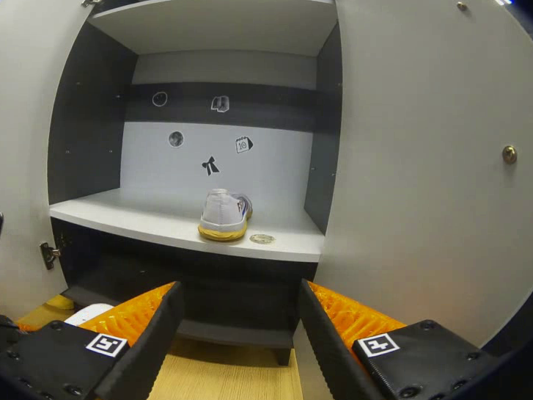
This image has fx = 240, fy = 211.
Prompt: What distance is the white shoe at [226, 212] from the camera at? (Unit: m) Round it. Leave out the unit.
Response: 0.30

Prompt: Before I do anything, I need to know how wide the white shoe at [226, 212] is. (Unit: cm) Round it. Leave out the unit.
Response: 6

